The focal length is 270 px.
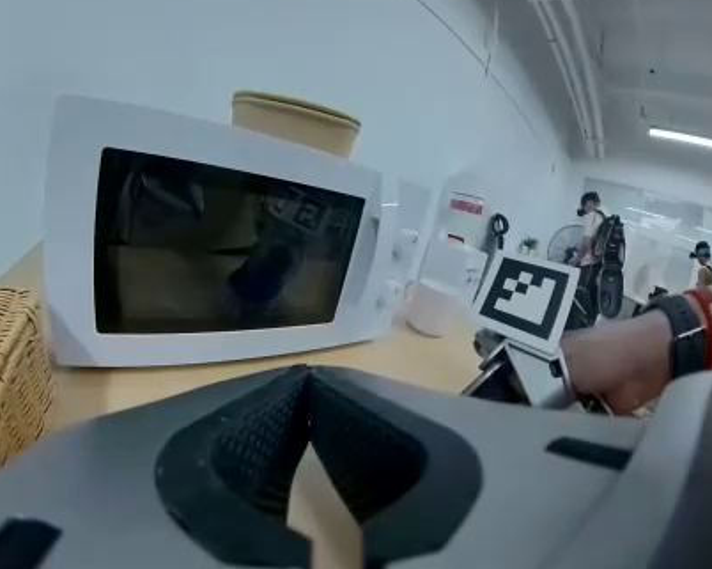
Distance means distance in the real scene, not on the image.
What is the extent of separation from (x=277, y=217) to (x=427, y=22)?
177.0cm

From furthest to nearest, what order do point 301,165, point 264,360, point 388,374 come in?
1. point 388,374
2. point 264,360
3. point 301,165

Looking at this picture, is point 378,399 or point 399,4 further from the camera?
point 399,4

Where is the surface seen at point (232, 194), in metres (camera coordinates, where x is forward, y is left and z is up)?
(0.207, 0.106, 0.077)

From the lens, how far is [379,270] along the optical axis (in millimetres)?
354

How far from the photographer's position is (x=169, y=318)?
0.715 feet

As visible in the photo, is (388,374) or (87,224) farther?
(388,374)

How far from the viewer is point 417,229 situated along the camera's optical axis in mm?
388

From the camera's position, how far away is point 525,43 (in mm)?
1880

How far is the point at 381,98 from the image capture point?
3.707ft

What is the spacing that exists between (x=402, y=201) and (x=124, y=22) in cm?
104.2

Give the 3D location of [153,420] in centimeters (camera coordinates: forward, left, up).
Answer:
(6.1, 5.5, -4.2)

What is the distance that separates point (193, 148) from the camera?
0.168m

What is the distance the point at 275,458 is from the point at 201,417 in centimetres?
3.4

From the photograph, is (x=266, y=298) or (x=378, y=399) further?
(x=266, y=298)

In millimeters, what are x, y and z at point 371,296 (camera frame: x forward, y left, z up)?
(373, -21, -17)

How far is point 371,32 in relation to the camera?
94.6 cm

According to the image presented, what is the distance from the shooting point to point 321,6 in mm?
758

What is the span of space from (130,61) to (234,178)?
88.1 cm

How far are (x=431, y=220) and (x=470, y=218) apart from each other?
24.7 centimetres

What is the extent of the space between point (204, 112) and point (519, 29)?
10.088 ft

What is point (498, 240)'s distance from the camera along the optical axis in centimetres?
229.5

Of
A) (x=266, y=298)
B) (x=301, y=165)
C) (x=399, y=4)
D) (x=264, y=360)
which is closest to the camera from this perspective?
(x=301, y=165)
